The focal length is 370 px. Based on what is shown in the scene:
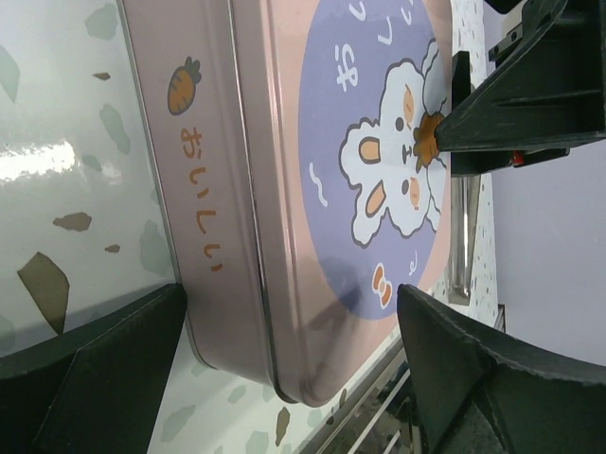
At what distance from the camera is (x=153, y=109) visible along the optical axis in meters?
0.136

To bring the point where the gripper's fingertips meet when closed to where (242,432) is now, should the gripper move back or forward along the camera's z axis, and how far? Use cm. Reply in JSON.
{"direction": "forward", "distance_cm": 3.5}

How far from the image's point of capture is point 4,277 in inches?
4.17

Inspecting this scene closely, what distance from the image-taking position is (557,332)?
0.772m

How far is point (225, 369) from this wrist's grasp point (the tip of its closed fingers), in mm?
43

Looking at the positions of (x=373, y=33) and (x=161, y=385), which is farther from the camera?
(x=373, y=33)

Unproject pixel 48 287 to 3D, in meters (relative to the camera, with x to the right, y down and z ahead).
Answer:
(-0.082, 0.018, 0.115)

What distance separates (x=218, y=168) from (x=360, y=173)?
57mm

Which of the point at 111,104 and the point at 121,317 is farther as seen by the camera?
the point at 111,104

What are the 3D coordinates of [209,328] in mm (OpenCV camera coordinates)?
(-40, 40, 149)

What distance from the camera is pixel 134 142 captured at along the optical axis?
5.41 inches

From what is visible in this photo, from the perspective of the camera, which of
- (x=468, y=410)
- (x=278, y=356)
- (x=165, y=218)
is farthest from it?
(x=165, y=218)

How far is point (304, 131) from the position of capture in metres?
0.116

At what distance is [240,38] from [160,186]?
6.8 cm

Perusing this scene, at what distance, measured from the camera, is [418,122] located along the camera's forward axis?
0.196m

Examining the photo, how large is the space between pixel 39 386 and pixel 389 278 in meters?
0.145

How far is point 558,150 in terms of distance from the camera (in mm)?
230

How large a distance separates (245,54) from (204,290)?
0.087 m

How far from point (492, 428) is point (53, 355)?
0.092 m

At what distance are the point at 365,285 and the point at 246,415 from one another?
9.3 cm

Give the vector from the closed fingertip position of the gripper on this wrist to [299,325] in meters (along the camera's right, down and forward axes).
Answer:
(0.005, 0.007, -0.026)

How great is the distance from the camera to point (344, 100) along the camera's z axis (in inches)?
5.29

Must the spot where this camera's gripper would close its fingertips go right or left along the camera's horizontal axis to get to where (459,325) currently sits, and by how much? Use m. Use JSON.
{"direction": "right", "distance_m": 0.048}

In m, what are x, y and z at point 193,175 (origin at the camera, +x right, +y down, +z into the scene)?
(-0.041, -0.019, 0.131)

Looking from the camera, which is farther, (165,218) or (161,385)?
(165,218)

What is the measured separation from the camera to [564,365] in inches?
2.66

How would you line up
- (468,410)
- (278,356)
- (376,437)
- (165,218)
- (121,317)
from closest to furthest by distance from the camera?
(468,410), (121,317), (278,356), (165,218), (376,437)
